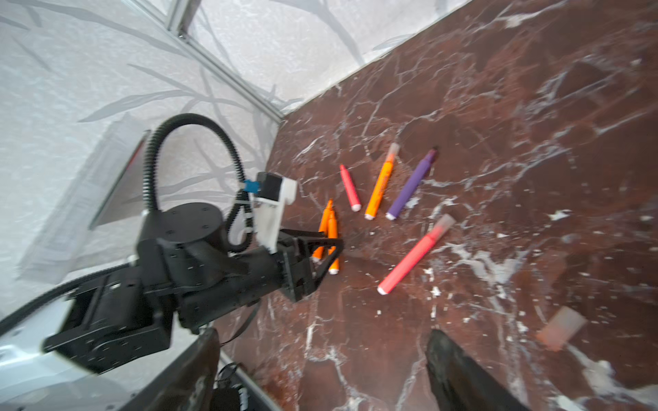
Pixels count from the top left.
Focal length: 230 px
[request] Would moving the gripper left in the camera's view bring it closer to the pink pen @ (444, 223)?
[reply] no
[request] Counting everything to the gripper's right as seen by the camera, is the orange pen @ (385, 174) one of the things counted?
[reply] yes
